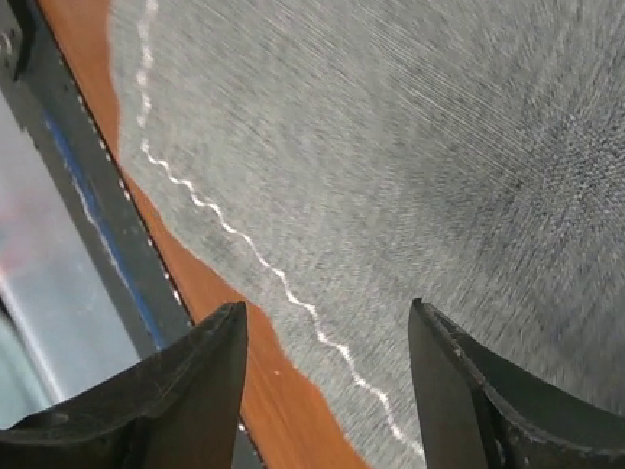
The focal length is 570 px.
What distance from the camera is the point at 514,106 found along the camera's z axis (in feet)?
0.44

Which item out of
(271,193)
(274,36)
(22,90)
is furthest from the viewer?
(22,90)

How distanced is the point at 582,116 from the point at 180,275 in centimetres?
25.9

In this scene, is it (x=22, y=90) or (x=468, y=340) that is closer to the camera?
(x=468, y=340)

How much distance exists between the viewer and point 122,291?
16.09 inches

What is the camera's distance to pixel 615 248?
0.419 ft

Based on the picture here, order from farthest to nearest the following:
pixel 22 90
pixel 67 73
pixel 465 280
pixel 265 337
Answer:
pixel 22 90
pixel 67 73
pixel 265 337
pixel 465 280

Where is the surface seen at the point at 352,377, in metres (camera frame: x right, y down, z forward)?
(0.016, 0.056, 0.222)

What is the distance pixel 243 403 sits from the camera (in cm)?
33.7

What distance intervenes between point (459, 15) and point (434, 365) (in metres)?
0.08

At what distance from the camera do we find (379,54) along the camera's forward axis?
0.524 feet

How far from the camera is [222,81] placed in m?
0.22

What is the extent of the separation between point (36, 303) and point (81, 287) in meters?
0.20

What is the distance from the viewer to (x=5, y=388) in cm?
110.9

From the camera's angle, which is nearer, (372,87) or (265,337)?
(372,87)

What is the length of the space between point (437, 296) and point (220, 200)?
4.55 inches

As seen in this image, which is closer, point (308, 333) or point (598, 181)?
point (598, 181)

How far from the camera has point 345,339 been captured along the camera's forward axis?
0.22 meters

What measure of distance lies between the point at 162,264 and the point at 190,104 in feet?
0.44

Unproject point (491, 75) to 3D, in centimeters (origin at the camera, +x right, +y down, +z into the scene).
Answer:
(4.3, -3.8, 13.7)

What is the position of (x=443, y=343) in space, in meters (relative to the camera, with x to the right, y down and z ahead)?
(0.026, 0.021, 0.111)

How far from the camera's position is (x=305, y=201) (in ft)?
0.69

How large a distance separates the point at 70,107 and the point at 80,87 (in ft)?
0.08
